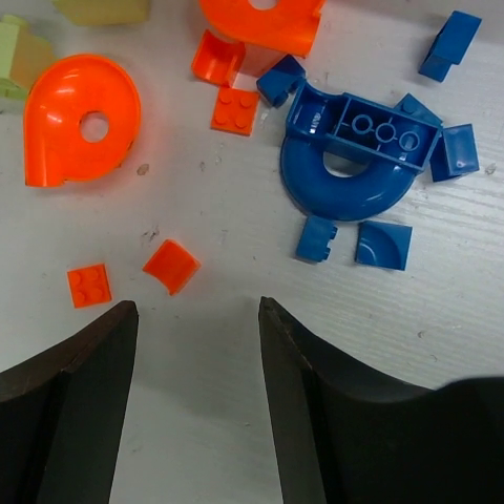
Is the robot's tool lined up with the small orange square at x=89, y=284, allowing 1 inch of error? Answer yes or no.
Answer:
No.
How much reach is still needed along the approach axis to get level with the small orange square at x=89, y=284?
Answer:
20 millimetres.
